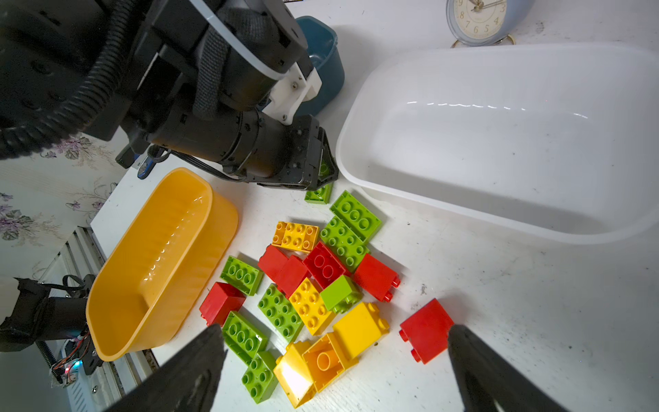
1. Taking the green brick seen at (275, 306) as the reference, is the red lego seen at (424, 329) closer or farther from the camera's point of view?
closer
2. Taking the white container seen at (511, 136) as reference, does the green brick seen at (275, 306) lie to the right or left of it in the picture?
left
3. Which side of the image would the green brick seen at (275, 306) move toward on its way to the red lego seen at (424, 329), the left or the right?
right
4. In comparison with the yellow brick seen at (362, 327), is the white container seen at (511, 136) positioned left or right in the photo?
right
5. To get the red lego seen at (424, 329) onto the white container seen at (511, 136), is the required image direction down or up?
up
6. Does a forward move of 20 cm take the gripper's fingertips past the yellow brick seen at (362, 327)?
Yes.
